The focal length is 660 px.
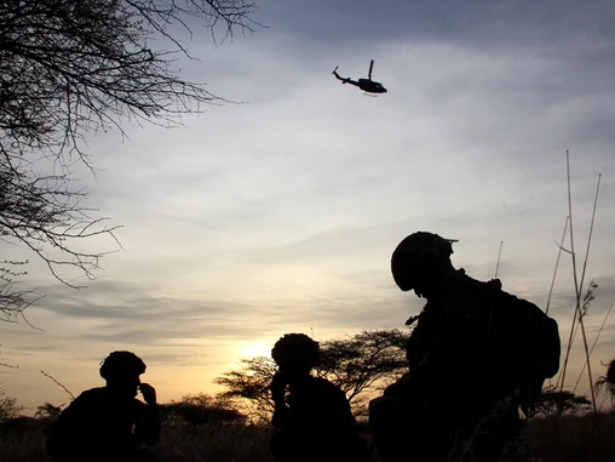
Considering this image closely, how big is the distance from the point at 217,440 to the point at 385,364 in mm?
14120

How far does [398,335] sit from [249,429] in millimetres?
11871

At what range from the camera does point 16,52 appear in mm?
5902

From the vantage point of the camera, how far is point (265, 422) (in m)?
9.75

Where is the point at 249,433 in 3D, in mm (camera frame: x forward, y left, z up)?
(8022, 704, -2476)

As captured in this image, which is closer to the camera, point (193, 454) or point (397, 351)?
point (193, 454)

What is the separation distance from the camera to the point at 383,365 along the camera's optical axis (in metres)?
20.9

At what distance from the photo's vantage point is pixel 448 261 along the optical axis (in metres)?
4.09

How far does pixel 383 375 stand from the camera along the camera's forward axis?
21.1 metres

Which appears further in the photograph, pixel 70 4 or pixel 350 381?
pixel 350 381

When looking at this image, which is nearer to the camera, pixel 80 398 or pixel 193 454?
pixel 80 398

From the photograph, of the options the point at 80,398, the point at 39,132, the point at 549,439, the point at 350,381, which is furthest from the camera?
the point at 350,381

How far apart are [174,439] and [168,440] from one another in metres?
0.14

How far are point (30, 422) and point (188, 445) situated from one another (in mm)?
6792

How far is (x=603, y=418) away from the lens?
4.88 meters

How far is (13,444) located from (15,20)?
15.1 feet

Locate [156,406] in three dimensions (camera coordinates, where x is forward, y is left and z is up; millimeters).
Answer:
(5443, 1253, -1460)

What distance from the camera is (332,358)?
20.7 metres

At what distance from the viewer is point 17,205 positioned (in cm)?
609

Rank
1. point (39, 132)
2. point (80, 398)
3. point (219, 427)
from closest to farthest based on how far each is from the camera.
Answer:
point (80, 398), point (39, 132), point (219, 427)

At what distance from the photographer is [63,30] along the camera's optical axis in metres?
5.88

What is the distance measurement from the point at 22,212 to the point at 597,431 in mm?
5102

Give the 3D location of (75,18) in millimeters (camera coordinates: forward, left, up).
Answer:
(5882, 2077, 1897)
